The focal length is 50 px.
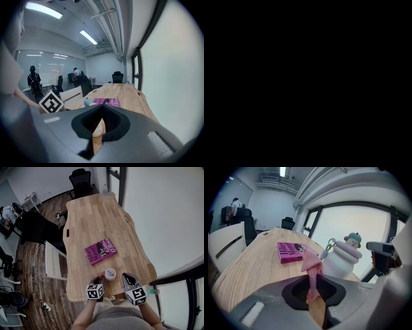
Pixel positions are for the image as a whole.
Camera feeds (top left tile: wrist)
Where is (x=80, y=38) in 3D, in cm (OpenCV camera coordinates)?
(-139.3, -256.6, 222.7)

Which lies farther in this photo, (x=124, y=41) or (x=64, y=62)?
(x=64, y=62)

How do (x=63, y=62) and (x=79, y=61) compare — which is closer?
(x=63, y=62)

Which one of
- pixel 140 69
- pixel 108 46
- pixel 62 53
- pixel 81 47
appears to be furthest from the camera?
pixel 81 47

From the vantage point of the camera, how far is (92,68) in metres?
3.98

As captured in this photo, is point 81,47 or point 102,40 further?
point 81,47

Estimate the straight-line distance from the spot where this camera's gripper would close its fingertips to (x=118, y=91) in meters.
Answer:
0.66

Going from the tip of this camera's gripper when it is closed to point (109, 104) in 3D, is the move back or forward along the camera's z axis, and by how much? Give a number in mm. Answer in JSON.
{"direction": "forward", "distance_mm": 263}

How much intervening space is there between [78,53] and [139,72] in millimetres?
3959

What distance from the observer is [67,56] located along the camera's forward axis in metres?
2.42

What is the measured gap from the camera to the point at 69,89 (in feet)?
8.62

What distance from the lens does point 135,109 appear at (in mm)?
297

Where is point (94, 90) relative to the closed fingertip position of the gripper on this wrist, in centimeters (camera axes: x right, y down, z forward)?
(-14.3, 12.6, 73.1)

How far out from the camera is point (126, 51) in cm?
161.4

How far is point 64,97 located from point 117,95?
2.172 feet

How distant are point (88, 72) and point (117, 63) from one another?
8.420 feet

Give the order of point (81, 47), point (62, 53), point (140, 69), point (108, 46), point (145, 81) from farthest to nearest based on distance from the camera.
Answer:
point (81, 47), point (108, 46), point (62, 53), point (140, 69), point (145, 81)

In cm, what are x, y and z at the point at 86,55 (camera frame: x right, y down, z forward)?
(-140.6, -210.6, 367.3)

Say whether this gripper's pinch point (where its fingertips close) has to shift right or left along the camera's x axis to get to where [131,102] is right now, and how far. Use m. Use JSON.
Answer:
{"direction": "right", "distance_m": 0.281}

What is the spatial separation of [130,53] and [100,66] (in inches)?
97.02

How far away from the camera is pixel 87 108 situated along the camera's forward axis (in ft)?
0.27

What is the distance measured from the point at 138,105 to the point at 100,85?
3579mm

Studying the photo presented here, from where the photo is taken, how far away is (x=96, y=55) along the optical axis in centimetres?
371.6

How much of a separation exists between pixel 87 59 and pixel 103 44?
2.03 meters

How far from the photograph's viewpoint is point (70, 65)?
2.71m

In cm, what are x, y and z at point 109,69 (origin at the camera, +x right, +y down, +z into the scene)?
(47.7, -82.2, 343.4)

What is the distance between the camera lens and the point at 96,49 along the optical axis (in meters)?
3.08
